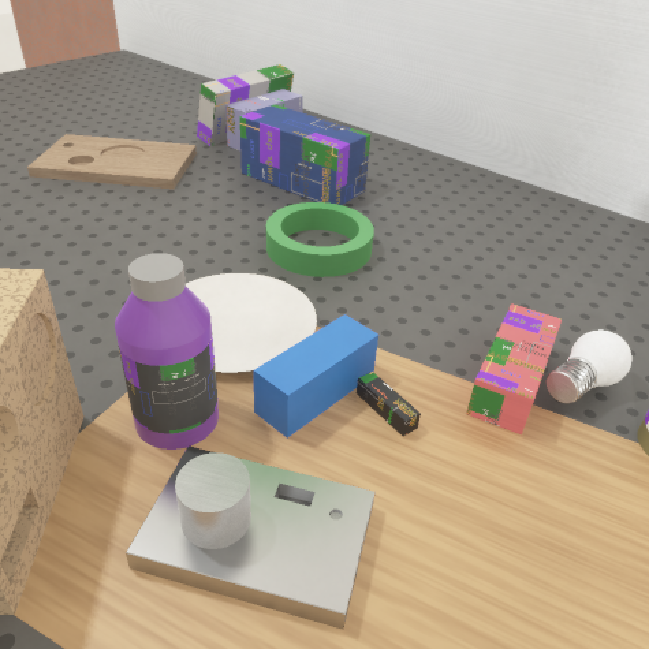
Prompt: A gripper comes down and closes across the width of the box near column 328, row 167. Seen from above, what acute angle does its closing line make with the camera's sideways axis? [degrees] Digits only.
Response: 55

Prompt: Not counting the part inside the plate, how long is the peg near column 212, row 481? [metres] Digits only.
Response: 0.032

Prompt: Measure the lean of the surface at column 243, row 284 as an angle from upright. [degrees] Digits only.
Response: 71

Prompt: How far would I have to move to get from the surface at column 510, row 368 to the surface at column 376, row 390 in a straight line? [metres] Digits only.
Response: 0.094

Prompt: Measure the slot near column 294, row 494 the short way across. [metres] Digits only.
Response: 0.010

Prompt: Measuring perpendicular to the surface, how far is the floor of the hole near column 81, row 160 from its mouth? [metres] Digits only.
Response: 0.008

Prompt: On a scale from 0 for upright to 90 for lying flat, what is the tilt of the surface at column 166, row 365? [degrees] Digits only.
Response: 1

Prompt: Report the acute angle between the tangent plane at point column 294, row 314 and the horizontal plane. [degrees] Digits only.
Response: 17

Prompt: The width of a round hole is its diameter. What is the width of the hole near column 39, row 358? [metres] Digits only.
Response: 0.051

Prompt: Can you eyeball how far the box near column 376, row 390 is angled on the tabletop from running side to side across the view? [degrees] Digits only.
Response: 53

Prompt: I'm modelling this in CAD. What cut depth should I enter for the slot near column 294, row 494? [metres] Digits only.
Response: 0.011

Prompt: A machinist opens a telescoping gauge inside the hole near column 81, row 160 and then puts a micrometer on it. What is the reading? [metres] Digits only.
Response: 0.028

